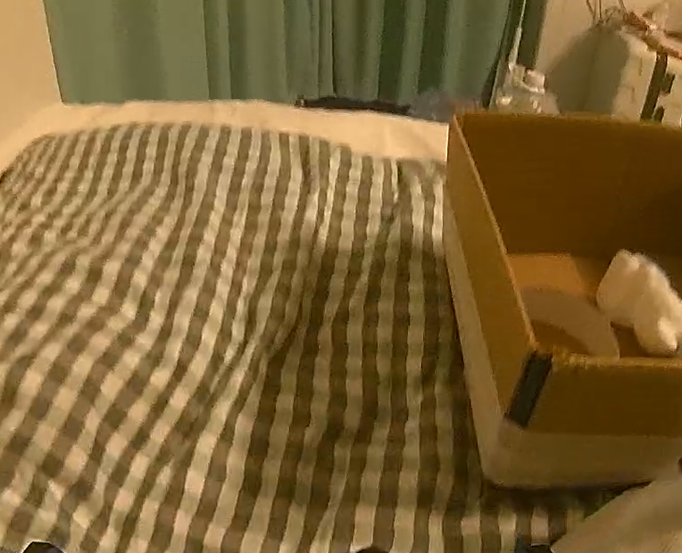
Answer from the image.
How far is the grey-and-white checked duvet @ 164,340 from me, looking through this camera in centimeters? Around 27.0 cm.
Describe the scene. A bed with a checked cover fills most of the view, with an open brown box resting on it at the right. A fluffy white object lies inside the box. Green curtains hang behind the bed, and some clutter and a white unit with cables are at the back right.
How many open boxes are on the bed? One
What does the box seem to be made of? Cardboard
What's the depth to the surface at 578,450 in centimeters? Estimated at 19.7 cm.
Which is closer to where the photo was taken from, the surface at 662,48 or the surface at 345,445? Looks like the surface at 345,445.
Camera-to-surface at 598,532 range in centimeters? About 18.0 cm from the camera.
